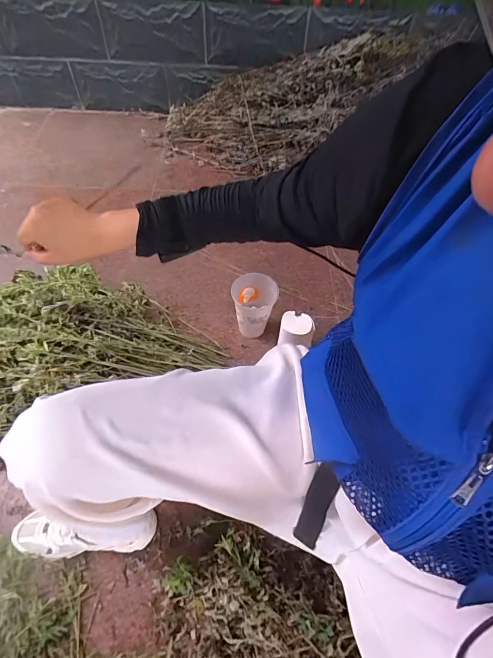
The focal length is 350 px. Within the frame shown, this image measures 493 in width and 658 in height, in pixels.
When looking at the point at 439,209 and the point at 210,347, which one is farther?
the point at 210,347

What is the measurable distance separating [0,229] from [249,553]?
1281 millimetres

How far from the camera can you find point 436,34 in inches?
51.20

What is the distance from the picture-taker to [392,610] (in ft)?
1.320

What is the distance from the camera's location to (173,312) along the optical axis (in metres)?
0.992

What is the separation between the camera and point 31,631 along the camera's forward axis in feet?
1.951

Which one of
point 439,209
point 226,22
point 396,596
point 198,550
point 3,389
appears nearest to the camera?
point 439,209

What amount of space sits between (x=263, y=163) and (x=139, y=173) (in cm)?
47.5

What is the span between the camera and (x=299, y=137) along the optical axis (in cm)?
133.1

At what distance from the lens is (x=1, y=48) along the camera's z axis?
134.1 cm

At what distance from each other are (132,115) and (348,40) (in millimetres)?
911

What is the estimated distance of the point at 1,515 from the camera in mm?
704

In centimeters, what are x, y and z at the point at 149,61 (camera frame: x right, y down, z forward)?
(-38.8, -106.7, 139.7)

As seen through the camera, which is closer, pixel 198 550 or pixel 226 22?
pixel 198 550

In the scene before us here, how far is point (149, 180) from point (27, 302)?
26.37 inches

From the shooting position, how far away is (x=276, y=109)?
135.3 cm

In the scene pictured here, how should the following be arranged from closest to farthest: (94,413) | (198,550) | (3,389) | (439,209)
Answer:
(439,209)
(94,413)
(198,550)
(3,389)

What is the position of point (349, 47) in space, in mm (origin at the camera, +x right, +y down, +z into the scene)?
(376, -1031, 1283)

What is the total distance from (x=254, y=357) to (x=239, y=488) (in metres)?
0.543

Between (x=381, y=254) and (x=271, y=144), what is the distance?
1.286 metres

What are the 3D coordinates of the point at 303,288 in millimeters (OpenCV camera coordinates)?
(175, -124, 1078)

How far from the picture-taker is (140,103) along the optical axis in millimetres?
1499

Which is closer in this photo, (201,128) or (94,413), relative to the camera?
(94,413)
